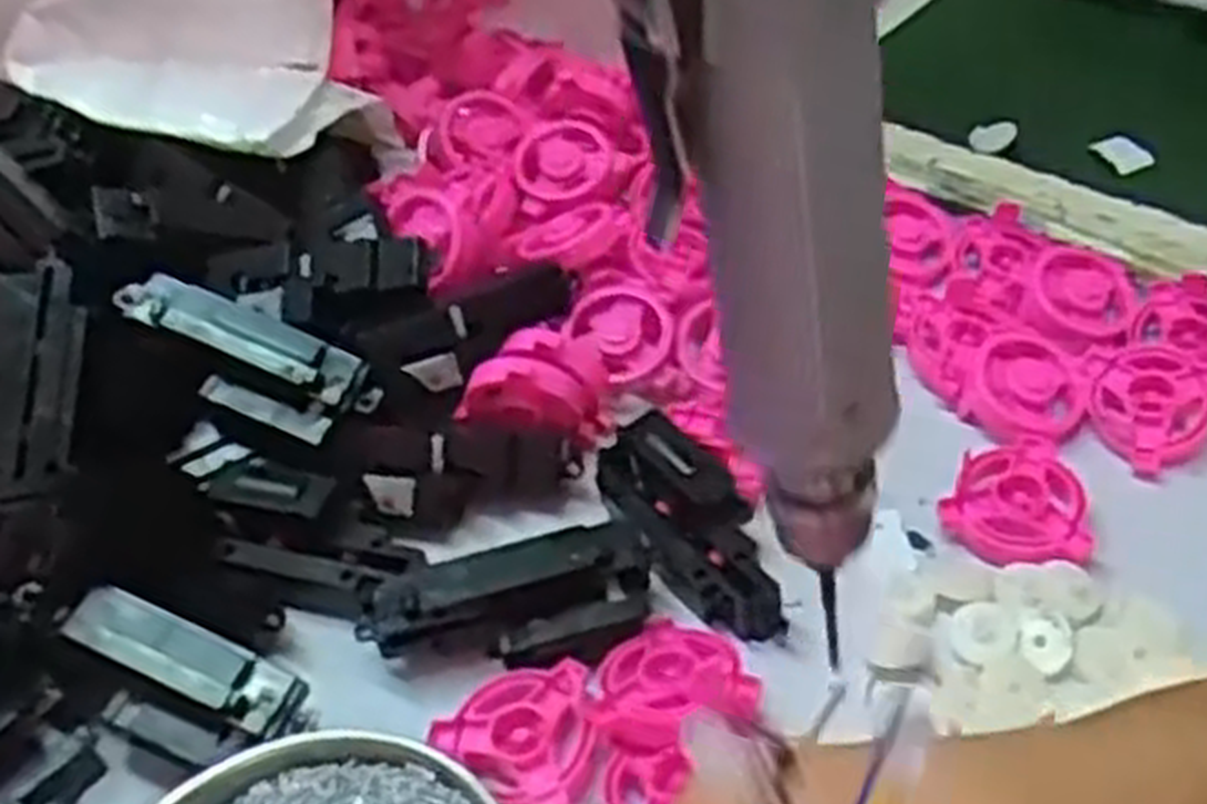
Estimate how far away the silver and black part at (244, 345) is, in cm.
50.3
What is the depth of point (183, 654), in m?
0.41
